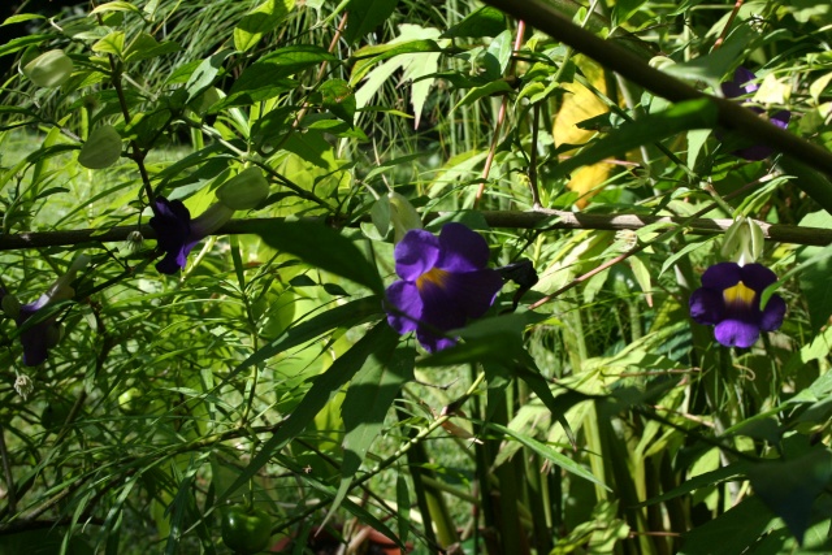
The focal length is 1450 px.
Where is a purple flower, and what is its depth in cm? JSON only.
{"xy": [441, 283], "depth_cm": 57.1}
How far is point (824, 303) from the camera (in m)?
0.62
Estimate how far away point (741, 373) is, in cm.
113.1
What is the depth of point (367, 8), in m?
0.62
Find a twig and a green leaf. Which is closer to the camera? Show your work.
Twig: at (498, 122), depth ≈ 78.6 cm
Green leaf: at (319, 397), depth ≈ 50.1 cm
Compare the depths: 50.1 < 78.6
Closer to the camera: green leaf
